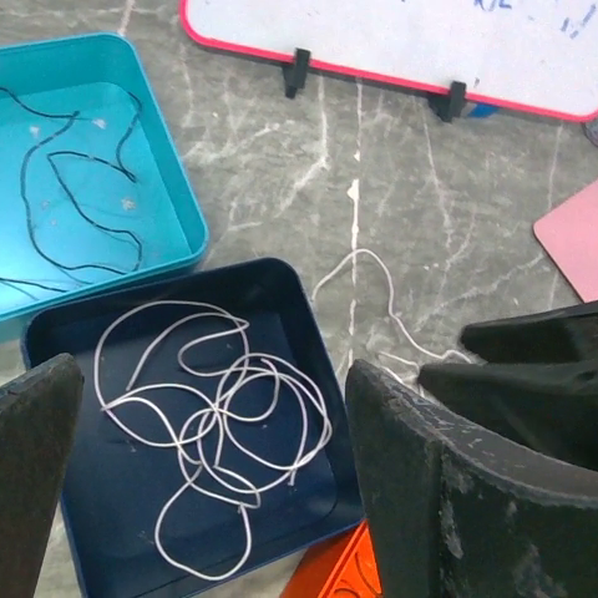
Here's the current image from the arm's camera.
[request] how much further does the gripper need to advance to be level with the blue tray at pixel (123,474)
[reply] approximately 55mm
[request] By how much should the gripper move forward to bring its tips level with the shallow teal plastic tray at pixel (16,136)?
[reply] approximately 270mm
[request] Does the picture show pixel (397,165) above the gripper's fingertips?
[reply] yes
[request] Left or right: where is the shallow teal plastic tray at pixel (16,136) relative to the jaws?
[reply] left
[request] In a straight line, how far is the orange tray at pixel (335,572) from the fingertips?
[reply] approximately 240mm
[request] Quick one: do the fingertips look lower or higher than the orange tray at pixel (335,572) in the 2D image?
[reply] higher
